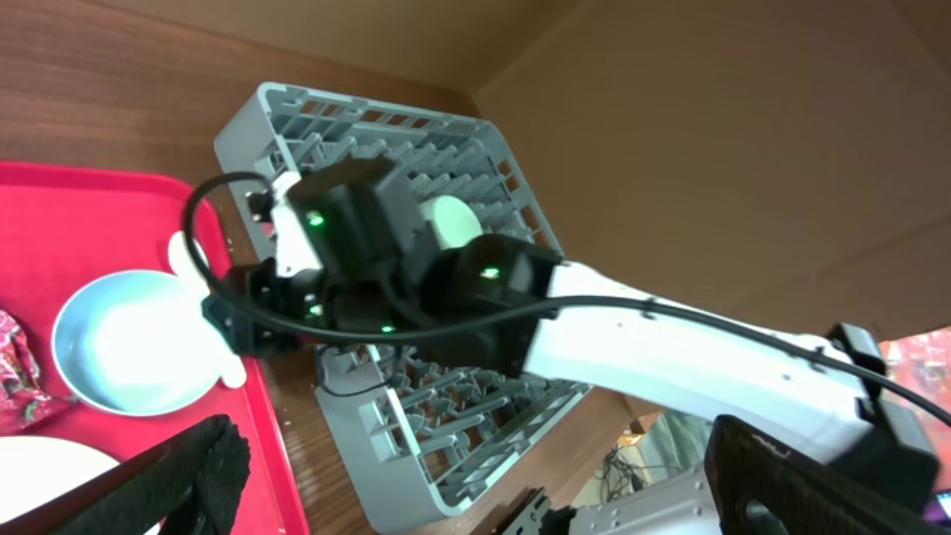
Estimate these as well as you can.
Which way, right or left, must a person slide the red candy wrapper near (27, 406) in this image to put it in line with the gripper?
Right.

So, are my fingers currently right of the white spoon near (229, 381)?
Yes.

Moving forward 4 in, would the gripper's fingertips go farther than the red candy wrapper near (27, 406)?
No.

